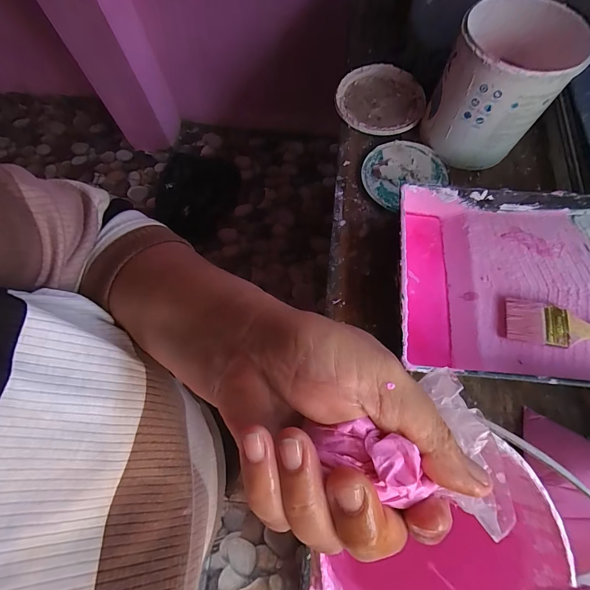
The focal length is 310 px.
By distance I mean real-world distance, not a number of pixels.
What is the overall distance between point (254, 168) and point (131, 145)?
51.2 centimetres

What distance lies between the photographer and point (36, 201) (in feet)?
0.644

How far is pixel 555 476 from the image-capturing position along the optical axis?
35.7cm

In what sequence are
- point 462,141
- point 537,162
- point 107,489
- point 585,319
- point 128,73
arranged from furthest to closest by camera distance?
point 128,73
point 537,162
point 462,141
point 585,319
point 107,489

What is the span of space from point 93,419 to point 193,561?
0.144 metres

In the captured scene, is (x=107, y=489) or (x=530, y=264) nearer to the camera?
(x=107, y=489)

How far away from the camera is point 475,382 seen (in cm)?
43.1

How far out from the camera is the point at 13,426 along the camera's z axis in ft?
0.506

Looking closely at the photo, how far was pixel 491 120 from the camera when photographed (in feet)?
1.490

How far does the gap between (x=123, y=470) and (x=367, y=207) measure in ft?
1.577

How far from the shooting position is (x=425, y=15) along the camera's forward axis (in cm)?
66.6

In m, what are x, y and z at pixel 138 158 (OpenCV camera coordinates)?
(-0.660, -0.579, 1.292)

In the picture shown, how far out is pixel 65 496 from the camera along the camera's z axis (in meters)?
0.166

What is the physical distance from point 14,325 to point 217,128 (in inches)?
55.45

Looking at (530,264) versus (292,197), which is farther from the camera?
(292,197)

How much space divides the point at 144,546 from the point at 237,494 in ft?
2.989

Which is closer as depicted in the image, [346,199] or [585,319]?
[585,319]

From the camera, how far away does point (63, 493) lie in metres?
0.166

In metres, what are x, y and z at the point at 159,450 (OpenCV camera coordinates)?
(-0.086, 0.098, 0.204)

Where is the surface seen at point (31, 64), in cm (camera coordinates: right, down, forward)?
(-96.4, -84.9, 111.2)

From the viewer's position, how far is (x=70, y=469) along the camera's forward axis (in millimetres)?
169

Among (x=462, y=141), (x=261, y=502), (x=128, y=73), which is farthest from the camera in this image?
(x=128, y=73)

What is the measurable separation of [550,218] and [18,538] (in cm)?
64.0
